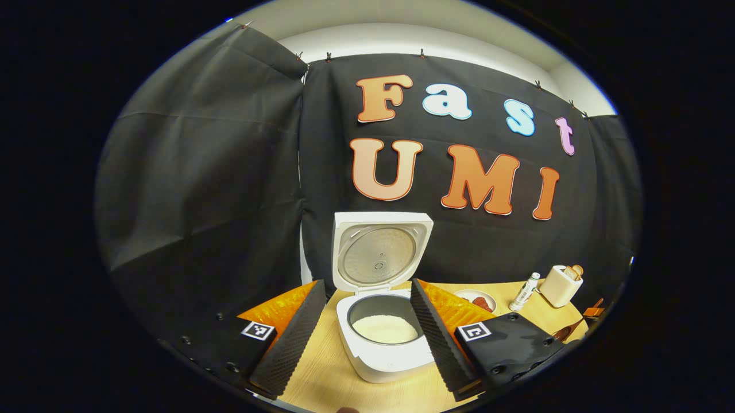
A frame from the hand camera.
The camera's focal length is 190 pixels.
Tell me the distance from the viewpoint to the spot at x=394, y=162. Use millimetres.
773 millimetres
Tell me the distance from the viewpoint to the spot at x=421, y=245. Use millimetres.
422 millimetres
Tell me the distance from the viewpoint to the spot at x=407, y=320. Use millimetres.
430 millimetres
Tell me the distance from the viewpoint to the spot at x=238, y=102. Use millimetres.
431 millimetres
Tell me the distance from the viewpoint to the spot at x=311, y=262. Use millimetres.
987 millimetres
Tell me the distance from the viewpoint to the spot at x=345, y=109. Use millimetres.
782 millimetres
